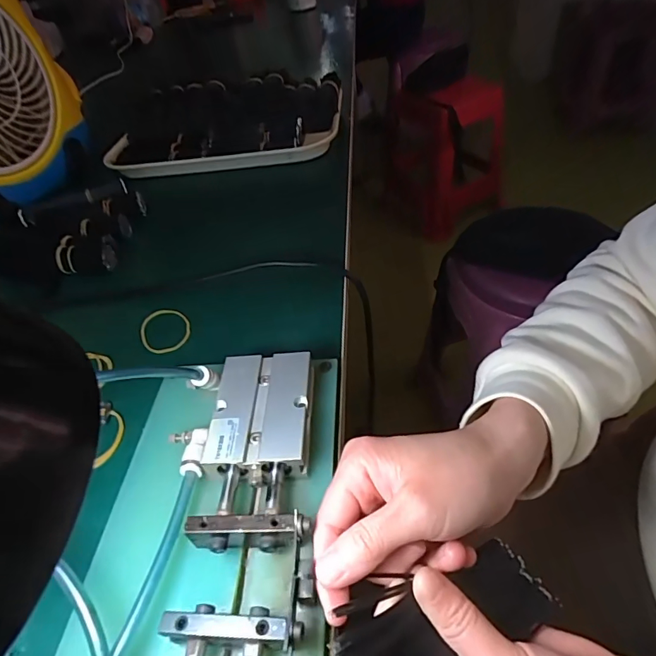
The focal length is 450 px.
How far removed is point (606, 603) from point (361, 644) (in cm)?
38.0

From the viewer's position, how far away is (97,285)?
1.335ft

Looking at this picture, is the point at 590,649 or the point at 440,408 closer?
the point at 590,649

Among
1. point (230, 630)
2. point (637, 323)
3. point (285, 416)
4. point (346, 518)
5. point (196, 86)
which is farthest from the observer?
point (196, 86)

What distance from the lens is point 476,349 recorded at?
2.782ft

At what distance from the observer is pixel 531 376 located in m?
0.257

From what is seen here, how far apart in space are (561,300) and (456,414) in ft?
2.204

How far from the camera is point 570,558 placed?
452 millimetres

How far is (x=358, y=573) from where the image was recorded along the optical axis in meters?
0.190

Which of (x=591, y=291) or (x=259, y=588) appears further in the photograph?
(x=591, y=291)

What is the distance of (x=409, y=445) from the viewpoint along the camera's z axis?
223 millimetres

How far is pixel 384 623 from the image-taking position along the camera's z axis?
7.13 inches

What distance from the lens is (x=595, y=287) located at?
308mm

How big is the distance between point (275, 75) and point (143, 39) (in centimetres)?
82.8

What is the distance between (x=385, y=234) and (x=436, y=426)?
0.727 meters

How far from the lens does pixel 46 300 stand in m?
0.410

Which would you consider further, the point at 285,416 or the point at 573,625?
the point at 573,625

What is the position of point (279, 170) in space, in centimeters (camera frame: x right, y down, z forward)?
(-5.9, -19.2, 55.0)

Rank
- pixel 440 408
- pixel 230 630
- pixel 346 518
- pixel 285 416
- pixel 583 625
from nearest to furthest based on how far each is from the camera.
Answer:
pixel 230 630
pixel 346 518
pixel 285 416
pixel 583 625
pixel 440 408

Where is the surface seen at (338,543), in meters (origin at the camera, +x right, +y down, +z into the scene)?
(0.005, 0.095, 0.198)

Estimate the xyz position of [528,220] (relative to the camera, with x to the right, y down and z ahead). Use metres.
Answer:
(0.339, -0.181, 0.760)

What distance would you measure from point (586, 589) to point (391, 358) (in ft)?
3.364

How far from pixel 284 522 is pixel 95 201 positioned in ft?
1.488
